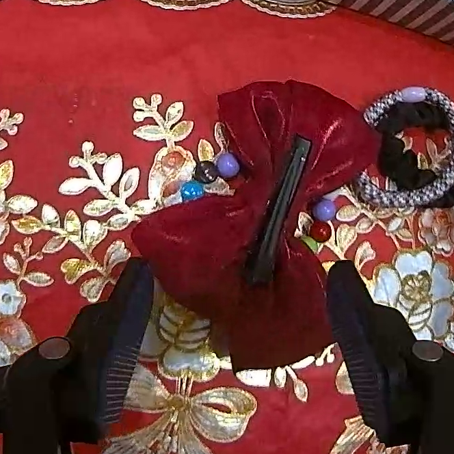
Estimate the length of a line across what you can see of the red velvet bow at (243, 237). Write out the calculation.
Actual span ≈ 10.7 cm
Opposite edges: (216, 350), (282, 82)
Span in pixels = √((282 - 216)² + (350 - 82)²) = 276 px
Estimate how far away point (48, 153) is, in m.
0.157
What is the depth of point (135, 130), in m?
0.166
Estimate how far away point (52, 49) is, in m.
0.165
